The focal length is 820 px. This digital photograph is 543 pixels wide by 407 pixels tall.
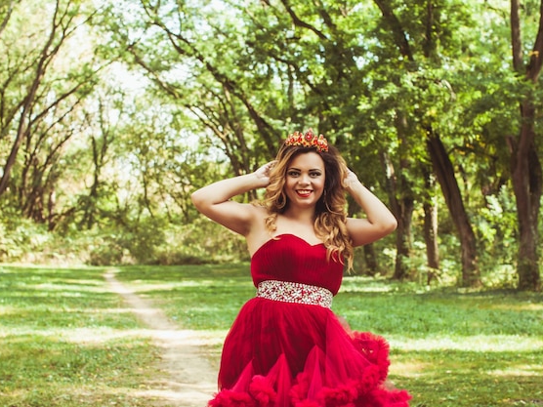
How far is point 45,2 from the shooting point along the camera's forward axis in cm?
3576

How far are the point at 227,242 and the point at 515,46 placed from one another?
31237 millimetres

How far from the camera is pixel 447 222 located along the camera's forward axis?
1459 inches

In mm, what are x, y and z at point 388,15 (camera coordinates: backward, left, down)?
(-20693, -2939, -4747)

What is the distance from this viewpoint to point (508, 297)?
20588mm

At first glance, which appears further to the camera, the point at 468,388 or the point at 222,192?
the point at 468,388

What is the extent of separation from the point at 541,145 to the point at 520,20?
3473mm

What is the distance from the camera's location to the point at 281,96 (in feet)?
101

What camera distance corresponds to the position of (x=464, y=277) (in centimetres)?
2421

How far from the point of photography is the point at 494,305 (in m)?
18.8

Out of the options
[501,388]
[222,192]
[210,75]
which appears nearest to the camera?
[222,192]

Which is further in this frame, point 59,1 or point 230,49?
point 59,1

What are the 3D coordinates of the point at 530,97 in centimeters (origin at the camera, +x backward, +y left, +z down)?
(-1939, -610, -251)

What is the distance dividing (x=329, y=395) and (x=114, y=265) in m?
42.9

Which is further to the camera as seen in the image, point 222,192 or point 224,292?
point 224,292

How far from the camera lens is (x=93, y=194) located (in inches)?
2116

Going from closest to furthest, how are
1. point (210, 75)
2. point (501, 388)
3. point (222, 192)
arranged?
point (222, 192) < point (501, 388) < point (210, 75)

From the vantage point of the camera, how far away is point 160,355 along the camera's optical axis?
460 inches

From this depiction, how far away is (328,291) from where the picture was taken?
178 inches

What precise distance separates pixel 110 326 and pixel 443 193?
40.2 ft

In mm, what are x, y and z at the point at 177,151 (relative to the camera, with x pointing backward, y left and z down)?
(-55553, 6392, -3510)

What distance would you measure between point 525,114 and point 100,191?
38597 millimetres

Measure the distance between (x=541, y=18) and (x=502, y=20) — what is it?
23.5 ft
